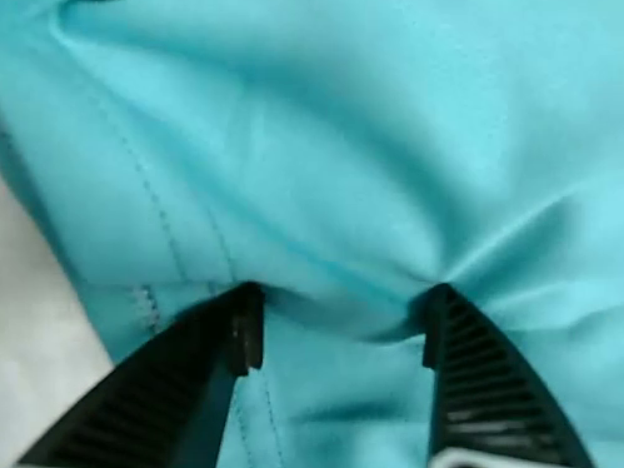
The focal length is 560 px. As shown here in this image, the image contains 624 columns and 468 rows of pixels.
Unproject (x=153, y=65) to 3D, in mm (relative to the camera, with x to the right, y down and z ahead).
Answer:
(-30, -32, 105)

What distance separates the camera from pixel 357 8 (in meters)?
0.104

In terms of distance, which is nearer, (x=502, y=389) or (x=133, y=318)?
(x=502, y=389)

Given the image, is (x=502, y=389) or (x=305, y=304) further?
(x=305, y=304)

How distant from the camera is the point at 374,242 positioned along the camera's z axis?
12.3cm

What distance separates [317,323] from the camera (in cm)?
13.2

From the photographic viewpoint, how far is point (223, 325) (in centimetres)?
11.3

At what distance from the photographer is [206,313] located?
0.116m

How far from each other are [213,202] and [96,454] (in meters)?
0.053

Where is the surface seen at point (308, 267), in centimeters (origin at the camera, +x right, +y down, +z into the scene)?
(-0.1, 0.7, 12.5)

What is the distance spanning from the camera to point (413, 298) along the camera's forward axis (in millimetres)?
129

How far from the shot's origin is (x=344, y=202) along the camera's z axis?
0.120 metres

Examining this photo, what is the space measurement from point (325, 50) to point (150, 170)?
0.041 metres

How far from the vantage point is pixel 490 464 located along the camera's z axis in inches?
3.03

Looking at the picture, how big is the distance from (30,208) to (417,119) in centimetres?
7.9

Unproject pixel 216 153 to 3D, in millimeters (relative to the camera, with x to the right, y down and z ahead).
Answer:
(-19, -16, 113)

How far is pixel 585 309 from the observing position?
5.23 inches

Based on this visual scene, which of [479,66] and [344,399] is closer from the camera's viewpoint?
[479,66]

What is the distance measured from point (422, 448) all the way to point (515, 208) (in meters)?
0.064

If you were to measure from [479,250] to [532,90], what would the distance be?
0.035 metres

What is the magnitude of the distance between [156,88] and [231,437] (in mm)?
84
